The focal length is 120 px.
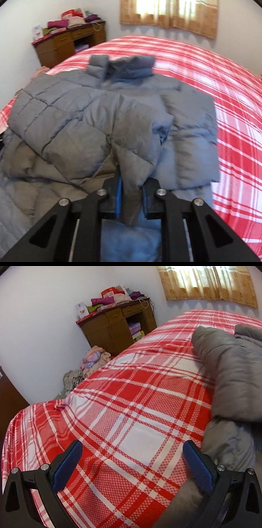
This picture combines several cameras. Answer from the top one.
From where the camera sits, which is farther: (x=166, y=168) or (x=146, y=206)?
(x=166, y=168)

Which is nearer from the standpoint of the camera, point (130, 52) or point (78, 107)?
point (78, 107)

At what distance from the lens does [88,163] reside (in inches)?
4.89

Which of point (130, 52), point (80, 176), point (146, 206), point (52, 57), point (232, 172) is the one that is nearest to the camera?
point (146, 206)

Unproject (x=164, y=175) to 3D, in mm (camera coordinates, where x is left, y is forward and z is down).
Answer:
(-37, 125, 48)

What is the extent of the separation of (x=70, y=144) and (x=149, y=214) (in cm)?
11.7

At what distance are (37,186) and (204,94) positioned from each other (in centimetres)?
36.5

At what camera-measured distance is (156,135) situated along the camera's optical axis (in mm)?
119

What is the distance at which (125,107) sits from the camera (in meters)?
0.157

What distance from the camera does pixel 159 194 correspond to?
7.4cm

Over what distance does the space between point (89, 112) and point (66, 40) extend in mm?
1738

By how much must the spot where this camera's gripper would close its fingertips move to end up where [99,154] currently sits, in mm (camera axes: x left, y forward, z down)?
(33, 3, -18)

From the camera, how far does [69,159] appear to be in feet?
0.414

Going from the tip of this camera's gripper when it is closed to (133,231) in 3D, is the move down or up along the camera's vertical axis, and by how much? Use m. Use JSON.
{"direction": "down", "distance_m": 0.050}

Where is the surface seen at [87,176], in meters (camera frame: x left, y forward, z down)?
(0.048, 0.124, 0.050)

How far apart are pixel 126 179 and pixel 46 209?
0.112 meters

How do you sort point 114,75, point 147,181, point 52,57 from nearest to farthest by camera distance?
point 147,181 → point 114,75 → point 52,57

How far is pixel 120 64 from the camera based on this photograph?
261 millimetres

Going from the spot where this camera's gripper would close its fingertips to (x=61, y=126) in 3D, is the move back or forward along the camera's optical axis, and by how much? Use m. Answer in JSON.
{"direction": "forward", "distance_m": 0.024}

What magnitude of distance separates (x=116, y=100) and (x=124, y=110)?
30 millimetres

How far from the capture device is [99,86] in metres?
0.266

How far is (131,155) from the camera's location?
0.365 ft

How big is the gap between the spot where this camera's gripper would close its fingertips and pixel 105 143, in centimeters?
4.3

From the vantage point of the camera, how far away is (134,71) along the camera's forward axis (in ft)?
0.887

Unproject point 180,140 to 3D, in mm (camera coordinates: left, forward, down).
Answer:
(-65, 154, 12)

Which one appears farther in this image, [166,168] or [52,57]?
[52,57]

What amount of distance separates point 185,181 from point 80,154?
0.121 meters
